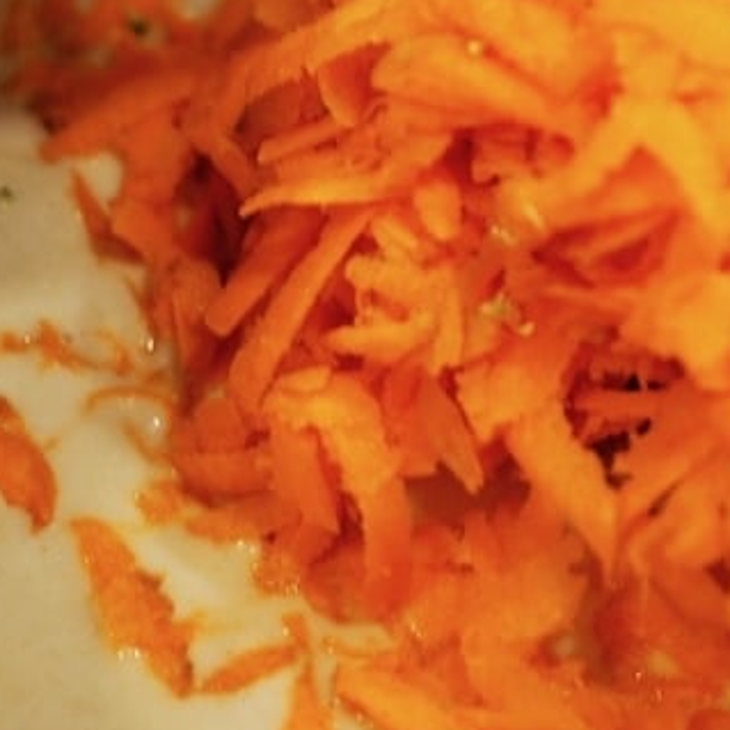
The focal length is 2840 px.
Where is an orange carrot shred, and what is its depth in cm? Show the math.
Pixel: (133, 605)
Edge pixels: (76, 518), (188, 692)
Span in the image = sqrt((188 - 76)^2 + (692 - 518)^2) = 207 px
Physical span: about 2.1 cm
Distance = focal length * physical span / span in the image = 2840 * 2.1 / 207 = 28.8 cm
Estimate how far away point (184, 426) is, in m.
0.296
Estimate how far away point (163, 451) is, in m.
0.296
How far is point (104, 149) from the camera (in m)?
0.314
